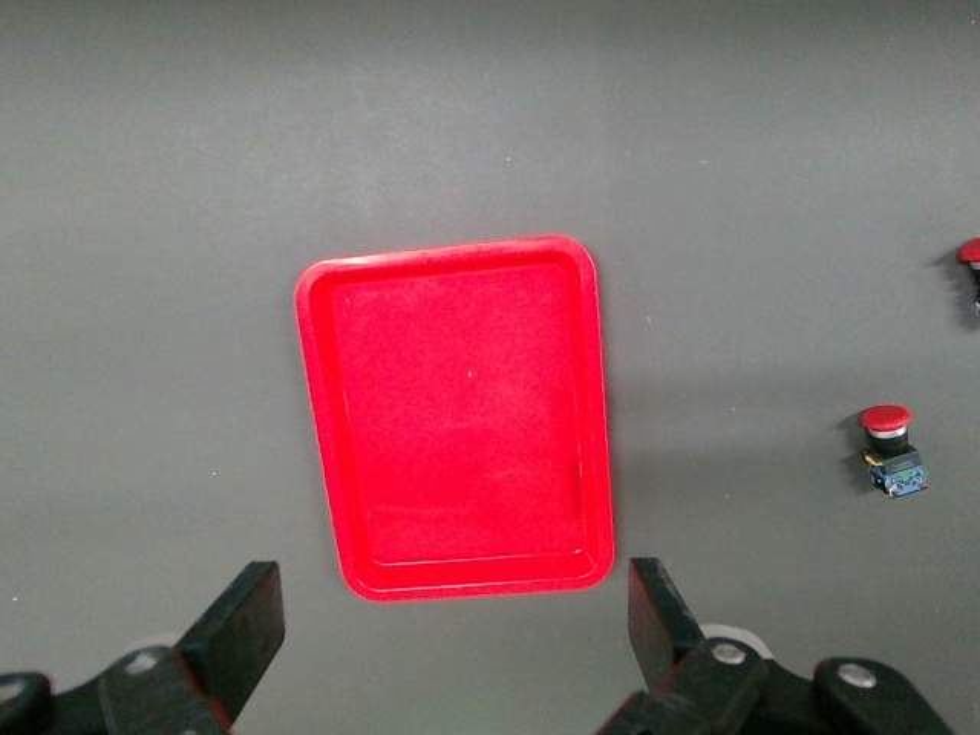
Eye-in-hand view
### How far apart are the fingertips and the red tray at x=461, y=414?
The fingertips are 40.1 centimeters from the red tray at x=461, y=414.

